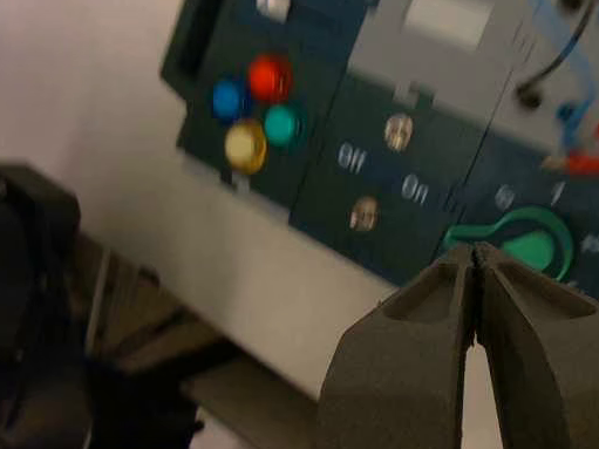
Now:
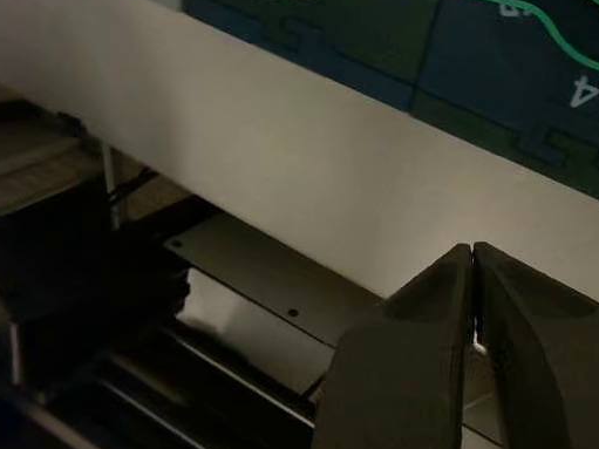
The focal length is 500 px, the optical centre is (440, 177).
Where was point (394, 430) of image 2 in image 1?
on the gripper
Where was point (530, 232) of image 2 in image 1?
[489, 386]
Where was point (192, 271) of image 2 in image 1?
[200, 410]
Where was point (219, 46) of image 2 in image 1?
[283, 232]
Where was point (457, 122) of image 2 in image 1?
hidden
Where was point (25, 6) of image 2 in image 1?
[142, 188]
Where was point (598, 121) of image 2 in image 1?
hidden
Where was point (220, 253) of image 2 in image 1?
[227, 395]
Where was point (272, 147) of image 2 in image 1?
[307, 307]
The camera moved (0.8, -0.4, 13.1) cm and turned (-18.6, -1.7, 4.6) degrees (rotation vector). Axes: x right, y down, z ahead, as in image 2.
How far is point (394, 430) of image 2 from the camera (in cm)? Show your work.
Match in image 1: it moves with the camera, so can't triangulate
Depth: about 6.9 cm
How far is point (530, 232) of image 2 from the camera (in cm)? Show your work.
Match in image 1: (489, 386)
Lens distortion: small
Without the rotation = (489, 386) rotated by (18.6, 1.7, -4.6) degrees = (509, 209)
Shift in y = 209 - 232 = -23 px
Pixels from centre = 209 - 177 = 32 px
Depth = (focal length * move down - pixels from centre * move ahead) / shift = (500 * (-0.4) - 32 * 13.1) / (-23) = (-200 - 419.2) / (-23) = -619.2 / (-23) = 26.9 cm
